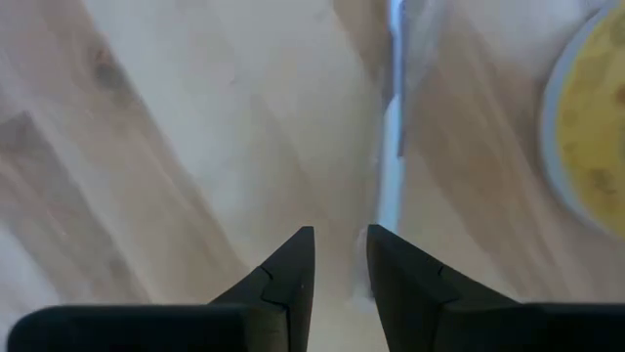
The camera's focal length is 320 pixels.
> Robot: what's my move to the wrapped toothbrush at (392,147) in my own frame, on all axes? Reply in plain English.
Roughly 2.2 cm to the right, 2.3 cm up and 3.3 cm forward.
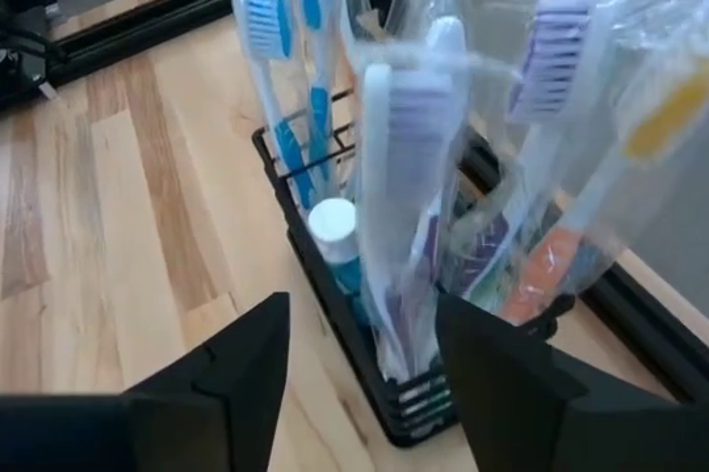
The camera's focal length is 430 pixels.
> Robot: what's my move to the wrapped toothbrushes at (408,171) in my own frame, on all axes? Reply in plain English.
Roughly 1.2 cm to the right, 3.3 cm up and 1.5 cm forward.
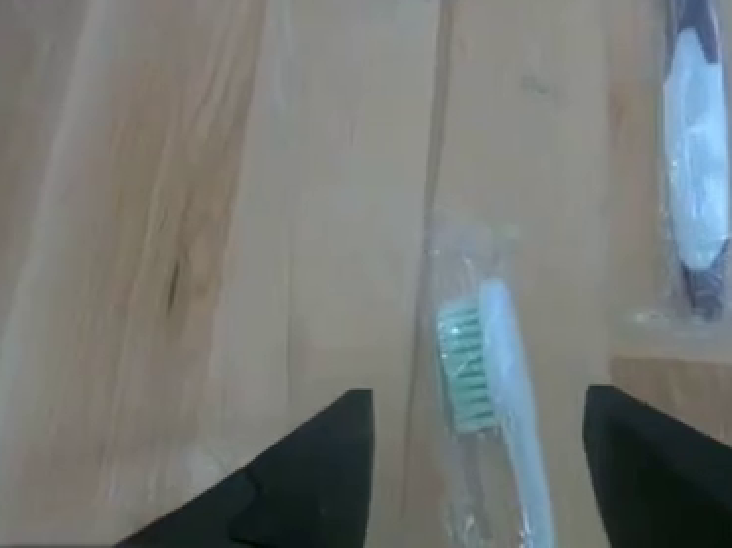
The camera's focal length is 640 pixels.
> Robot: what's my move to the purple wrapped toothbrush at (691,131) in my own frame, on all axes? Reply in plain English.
Roughly 5.1 cm to the right, 4.0 cm up and 5.7 cm forward.
